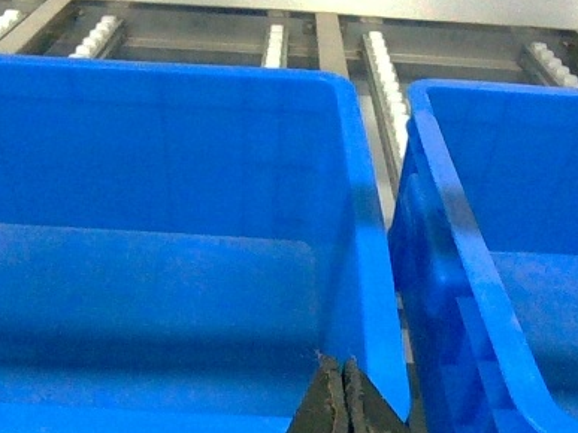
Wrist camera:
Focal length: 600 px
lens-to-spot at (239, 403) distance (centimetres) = 41.0
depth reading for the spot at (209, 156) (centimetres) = 49.3
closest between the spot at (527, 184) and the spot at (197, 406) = spot at (197, 406)
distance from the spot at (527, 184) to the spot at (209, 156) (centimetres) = 26.6
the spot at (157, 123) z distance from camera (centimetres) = 47.6
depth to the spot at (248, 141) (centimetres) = 48.4
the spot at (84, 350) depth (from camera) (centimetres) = 44.2
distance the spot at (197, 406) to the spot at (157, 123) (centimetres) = 21.9
